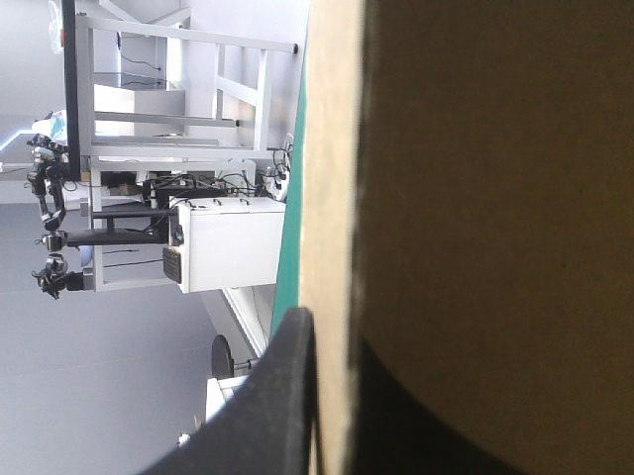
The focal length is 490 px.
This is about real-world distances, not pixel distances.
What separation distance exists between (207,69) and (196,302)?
1.68 meters

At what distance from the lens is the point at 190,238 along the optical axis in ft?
7.85

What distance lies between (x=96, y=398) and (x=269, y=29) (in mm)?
2234

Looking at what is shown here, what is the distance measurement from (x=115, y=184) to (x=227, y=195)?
62.1cm

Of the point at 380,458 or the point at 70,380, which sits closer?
the point at 380,458

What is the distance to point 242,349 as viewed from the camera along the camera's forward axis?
3231mm

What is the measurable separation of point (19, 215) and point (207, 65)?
192.2 cm

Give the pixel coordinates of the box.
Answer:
[475,197]

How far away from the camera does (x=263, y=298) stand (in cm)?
295.6

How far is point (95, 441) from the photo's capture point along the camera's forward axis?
8.336 feet

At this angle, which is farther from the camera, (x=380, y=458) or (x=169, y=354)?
(x=169, y=354)

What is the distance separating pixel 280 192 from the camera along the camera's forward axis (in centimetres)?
263.9

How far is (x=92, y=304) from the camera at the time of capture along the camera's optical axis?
10.954 feet

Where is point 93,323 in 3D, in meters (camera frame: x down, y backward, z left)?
(0.716, -3.205, 1.425)

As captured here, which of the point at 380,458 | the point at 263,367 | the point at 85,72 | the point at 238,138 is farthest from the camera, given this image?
the point at 238,138

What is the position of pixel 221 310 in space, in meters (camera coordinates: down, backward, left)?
(0.702, -3.532, 0.662)

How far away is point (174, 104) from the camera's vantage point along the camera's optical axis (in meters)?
3.88

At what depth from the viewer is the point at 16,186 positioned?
3.80 metres
